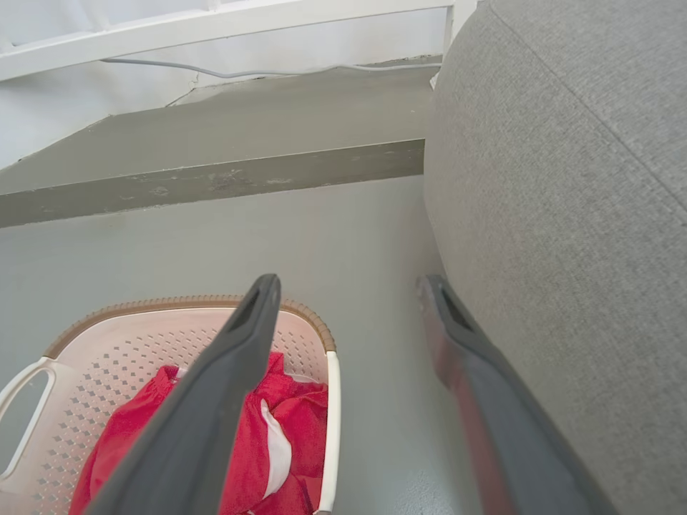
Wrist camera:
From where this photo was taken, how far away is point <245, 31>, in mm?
559 mm
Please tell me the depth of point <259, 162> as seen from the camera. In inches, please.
24 in
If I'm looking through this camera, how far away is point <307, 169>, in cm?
62 cm
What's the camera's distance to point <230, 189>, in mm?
640 mm
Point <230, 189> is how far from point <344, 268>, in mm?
279 mm
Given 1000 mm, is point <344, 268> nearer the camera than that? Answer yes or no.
Yes
